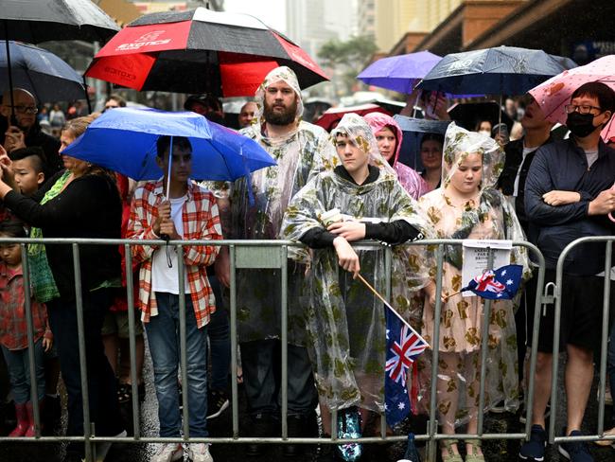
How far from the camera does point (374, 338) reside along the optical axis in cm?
448

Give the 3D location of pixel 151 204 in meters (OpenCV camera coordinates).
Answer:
(-0.92, -0.16, 4.52)

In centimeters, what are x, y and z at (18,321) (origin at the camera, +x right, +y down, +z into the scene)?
(-184, 57, 488)

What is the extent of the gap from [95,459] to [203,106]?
344cm

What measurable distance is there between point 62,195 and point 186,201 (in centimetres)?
71

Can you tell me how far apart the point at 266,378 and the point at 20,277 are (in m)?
1.70

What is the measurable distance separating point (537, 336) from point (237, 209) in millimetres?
2058

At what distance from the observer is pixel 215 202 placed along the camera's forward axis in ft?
15.4

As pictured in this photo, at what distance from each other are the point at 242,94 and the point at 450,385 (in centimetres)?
304

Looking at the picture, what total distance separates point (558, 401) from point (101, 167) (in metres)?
3.71

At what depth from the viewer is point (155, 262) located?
450 centimetres

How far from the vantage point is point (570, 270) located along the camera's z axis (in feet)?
15.4

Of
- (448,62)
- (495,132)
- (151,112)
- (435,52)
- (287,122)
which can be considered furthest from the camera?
(435,52)

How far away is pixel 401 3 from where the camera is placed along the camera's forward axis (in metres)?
63.9

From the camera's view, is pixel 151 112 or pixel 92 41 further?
pixel 92 41

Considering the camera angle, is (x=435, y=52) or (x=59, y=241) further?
(x=435, y=52)

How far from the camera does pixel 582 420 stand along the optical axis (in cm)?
531

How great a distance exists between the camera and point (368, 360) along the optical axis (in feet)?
14.8

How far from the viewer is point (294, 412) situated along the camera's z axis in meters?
4.98

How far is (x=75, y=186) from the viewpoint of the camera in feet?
14.7

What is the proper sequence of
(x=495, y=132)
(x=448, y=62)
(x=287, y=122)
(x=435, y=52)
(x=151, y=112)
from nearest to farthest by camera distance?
(x=151, y=112), (x=287, y=122), (x=448, y=62), (x=495, y=132), (x=435, y=52)

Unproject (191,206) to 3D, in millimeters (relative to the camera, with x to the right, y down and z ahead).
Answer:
(-689, -143, 4566)
